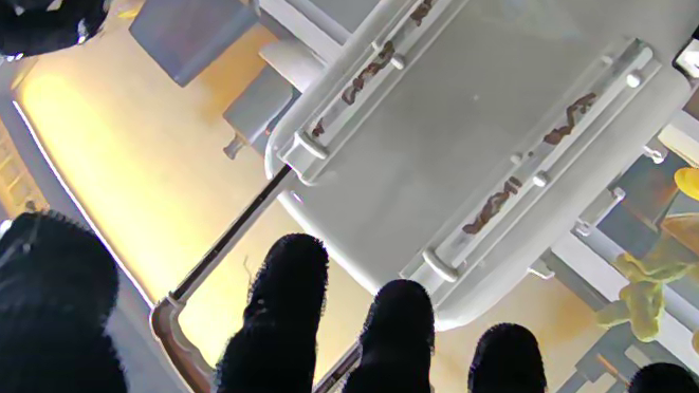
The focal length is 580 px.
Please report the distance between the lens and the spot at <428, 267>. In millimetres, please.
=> 348 mm.
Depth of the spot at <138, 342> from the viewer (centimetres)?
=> 69.2 cm, roughly.
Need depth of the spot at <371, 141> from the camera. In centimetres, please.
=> 36.9 cm.
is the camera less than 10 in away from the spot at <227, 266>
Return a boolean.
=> False
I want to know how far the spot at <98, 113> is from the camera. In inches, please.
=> About 31.1 in from the camera.
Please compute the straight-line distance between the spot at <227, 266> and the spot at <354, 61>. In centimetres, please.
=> Straight line: 36.1 cm.
